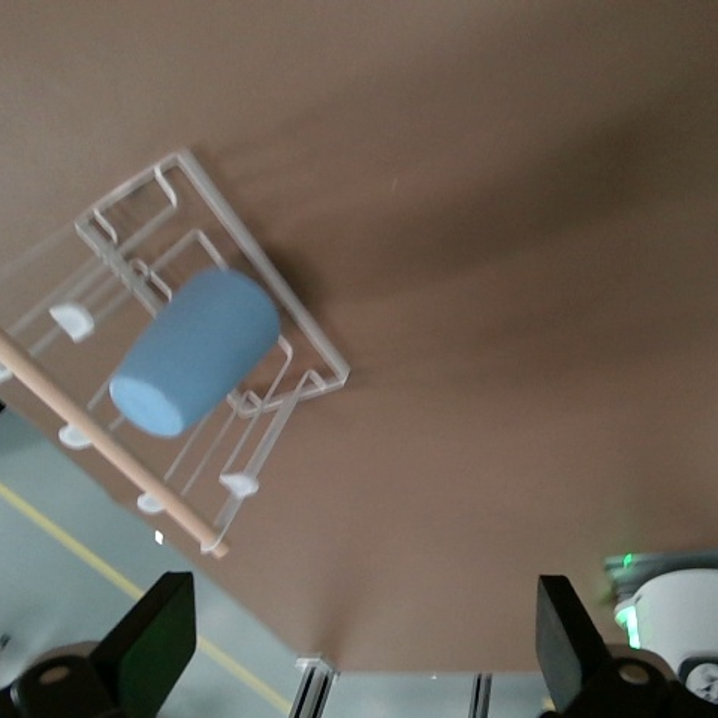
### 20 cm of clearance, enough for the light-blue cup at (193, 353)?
yes

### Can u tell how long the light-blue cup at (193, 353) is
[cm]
12.4 cm

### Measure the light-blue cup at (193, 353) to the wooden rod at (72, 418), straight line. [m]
0.083 m

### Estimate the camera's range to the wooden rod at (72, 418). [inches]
14.2 in

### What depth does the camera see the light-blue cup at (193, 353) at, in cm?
37.2 cm

